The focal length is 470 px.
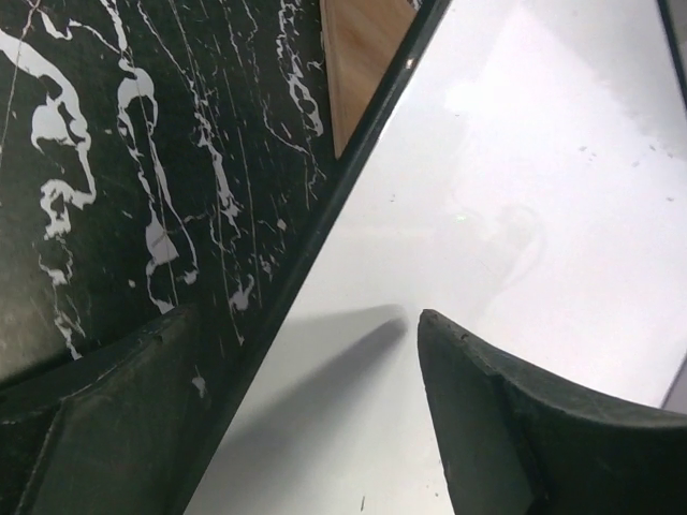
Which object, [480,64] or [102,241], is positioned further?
[102,241]

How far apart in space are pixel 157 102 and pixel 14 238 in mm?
95

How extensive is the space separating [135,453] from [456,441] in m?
0.073

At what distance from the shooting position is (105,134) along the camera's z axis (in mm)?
188

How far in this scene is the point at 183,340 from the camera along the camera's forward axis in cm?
13.1

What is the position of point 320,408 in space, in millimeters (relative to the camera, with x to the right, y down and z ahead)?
(-7, 44, 135)

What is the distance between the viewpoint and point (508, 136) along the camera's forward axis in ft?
0.546

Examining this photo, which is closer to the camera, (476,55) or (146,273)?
(476,55)

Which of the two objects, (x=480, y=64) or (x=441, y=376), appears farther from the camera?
(x=480, y=64)

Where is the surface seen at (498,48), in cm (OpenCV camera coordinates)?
(5.1, -6.9, 15.6)

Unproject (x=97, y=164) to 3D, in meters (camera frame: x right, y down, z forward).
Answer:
(-0.100, -0.038, 0.182)

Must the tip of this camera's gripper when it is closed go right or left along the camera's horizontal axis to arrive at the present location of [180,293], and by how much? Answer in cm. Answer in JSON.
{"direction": "left", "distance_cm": 5.9}

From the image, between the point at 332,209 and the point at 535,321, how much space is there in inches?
4.34

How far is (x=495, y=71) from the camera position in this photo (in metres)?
0.157

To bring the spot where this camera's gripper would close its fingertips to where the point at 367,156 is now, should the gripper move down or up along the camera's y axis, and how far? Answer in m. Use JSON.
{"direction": "up", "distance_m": 0.048}

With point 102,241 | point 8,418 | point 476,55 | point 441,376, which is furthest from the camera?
point 102,241

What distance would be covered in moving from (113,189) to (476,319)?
0.497 feet

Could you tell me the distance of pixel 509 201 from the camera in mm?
173

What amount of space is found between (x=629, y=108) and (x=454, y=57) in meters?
0.117

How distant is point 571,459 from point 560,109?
0.156 meters

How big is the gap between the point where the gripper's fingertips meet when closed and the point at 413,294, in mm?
35

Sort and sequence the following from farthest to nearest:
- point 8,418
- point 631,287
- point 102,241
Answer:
point 631,287 > point 102,241 > point 8,418

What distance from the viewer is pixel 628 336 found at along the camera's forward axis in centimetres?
24.8

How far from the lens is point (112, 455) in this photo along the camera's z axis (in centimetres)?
8.5

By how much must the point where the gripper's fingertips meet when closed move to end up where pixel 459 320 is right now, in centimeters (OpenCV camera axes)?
(5.2, 0.3, 1.6)

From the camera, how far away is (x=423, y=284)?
15.1 cm

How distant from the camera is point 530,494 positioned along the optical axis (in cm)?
7.4
